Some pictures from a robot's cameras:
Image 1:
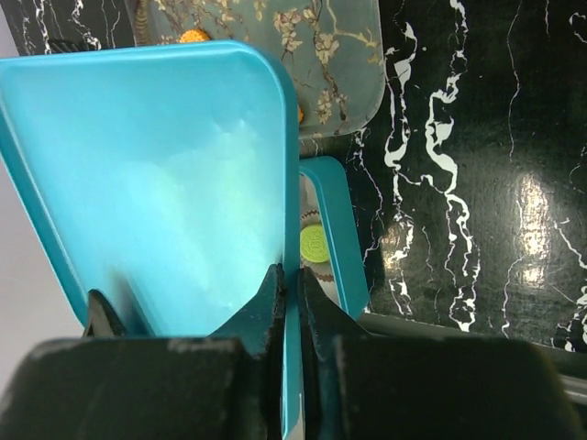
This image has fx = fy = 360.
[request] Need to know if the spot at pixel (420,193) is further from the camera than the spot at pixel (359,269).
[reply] no
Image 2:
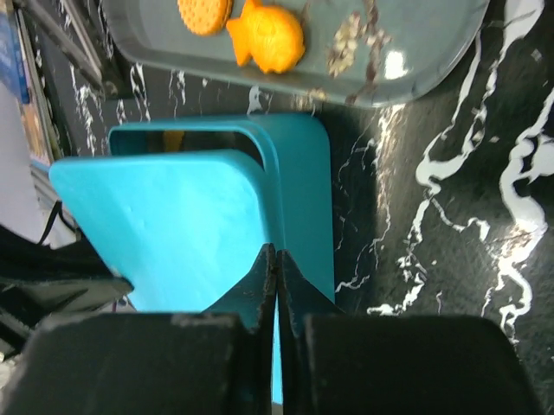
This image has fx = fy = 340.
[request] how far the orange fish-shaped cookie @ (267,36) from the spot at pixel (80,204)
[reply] 19.2 cm
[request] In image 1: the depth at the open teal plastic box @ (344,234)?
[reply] 36.1 cm, roughly.
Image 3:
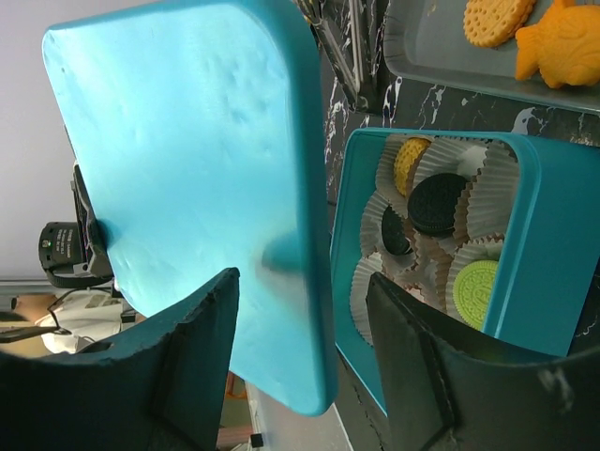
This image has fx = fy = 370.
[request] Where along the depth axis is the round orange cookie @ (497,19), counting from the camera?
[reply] About 21.7 cm.
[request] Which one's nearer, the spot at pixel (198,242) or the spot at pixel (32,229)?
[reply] The spot at pixel (198,242) sits closer.
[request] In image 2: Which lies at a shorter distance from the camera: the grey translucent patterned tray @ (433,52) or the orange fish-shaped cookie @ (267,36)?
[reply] The grey translucent patterned tray, it seems.
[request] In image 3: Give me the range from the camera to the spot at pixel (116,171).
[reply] It's 19.3 cm away.
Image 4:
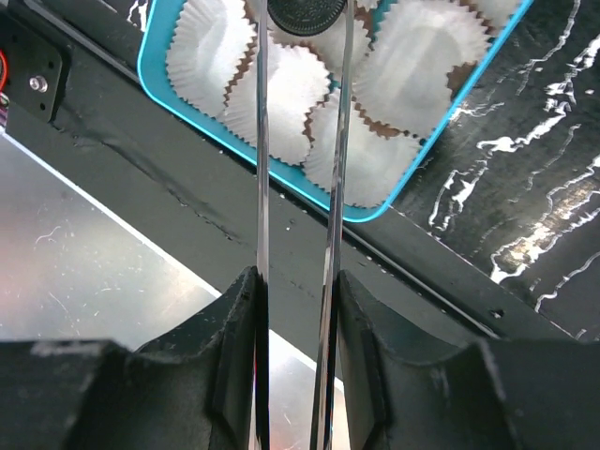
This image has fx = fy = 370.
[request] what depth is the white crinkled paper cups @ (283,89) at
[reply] Maybe 24.4 cm.
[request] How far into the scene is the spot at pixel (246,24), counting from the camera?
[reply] Looks like 23.6 cm.
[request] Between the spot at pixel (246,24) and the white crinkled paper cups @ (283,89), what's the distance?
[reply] It's about 4.6 cm.
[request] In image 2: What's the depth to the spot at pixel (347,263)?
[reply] 23.6 cm or so.
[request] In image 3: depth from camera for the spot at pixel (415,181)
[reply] The depth is 27.5 cm.
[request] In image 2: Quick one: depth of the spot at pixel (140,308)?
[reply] It's roughly 31.7 cm from the lens.
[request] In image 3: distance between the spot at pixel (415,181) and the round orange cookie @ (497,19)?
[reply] It's about 11.1 cm.
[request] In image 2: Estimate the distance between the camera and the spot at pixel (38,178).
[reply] Roughly 65.8 cm.
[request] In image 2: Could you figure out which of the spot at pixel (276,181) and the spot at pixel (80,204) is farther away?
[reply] The spot at pixel (80,204) is farther.
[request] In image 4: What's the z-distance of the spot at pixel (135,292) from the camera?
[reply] Estimated at 38.4 cm.
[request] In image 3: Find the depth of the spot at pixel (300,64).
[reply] Somewhere near 9.8 cm.
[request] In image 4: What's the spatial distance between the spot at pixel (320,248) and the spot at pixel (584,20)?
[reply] ~21.9 cm
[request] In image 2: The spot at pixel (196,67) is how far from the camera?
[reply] 25.0 cm from the camera.
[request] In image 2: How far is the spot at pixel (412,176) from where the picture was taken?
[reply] 18.8 cm.
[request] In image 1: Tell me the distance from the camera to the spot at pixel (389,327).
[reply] It's about 40.8 cm away.
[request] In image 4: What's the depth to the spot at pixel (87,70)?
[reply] 31.1 cm from the camera.
